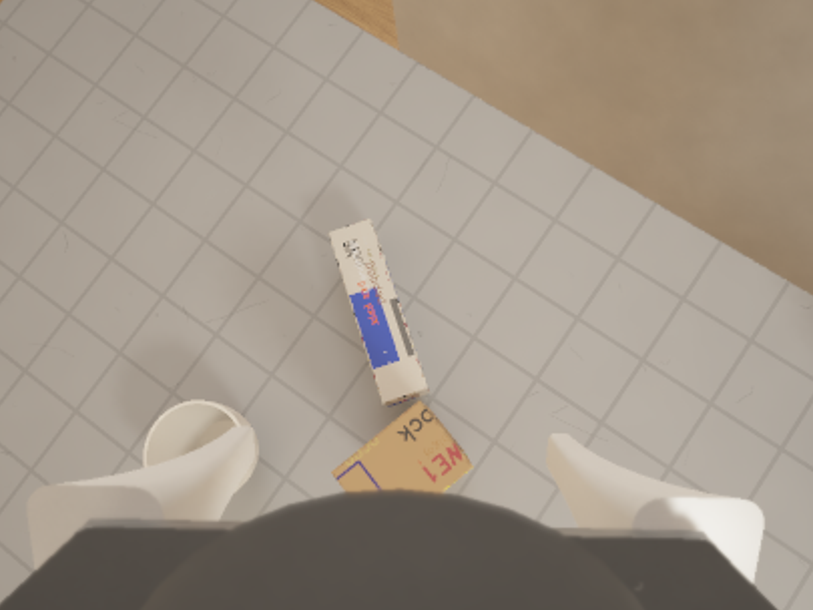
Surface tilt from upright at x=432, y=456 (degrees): 90
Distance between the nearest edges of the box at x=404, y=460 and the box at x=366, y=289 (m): 0.01
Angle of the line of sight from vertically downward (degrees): 14
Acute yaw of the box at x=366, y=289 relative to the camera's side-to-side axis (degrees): 72
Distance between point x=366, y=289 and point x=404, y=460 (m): 0.13
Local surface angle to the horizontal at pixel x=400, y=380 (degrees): 0
